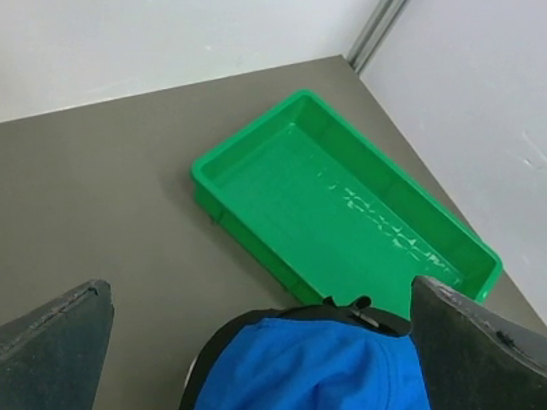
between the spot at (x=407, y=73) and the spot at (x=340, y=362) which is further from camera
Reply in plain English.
That would be the spot at (x=407, y=73).

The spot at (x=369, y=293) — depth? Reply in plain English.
The camera is 67.7 centimeters from the spot at (x=369, y=293).

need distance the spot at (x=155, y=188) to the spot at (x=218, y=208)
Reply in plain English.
It comes to 9.3 centimeters.

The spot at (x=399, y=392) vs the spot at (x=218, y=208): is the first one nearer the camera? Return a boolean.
True

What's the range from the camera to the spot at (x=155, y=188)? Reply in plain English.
Around 65.6 centimeters.

